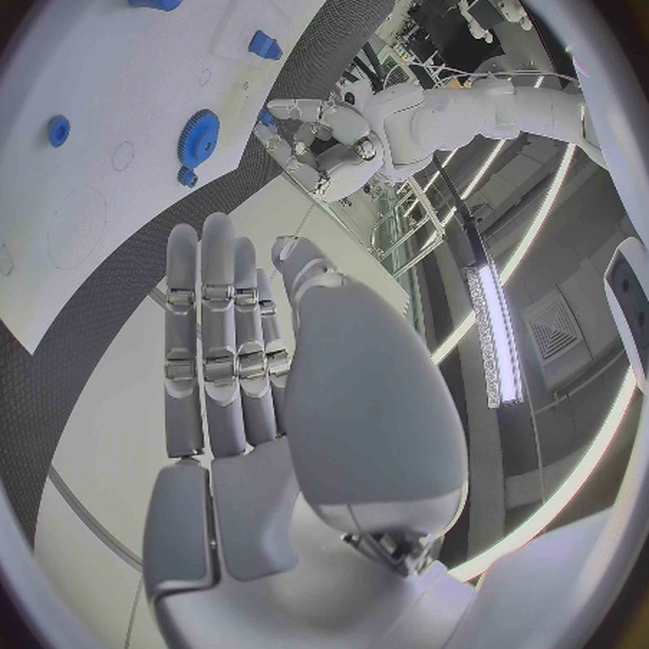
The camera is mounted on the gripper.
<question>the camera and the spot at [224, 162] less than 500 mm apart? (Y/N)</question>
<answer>Y</answer>
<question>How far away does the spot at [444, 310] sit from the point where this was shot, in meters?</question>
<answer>2.195 m</answer>
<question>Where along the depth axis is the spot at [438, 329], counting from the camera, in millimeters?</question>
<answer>2189 mm</answer>
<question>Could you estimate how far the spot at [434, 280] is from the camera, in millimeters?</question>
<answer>2440 mm</answer>
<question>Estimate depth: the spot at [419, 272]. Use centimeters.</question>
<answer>266.3 cm</answer>
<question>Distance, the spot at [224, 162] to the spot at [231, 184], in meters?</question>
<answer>0.090 m</answer>
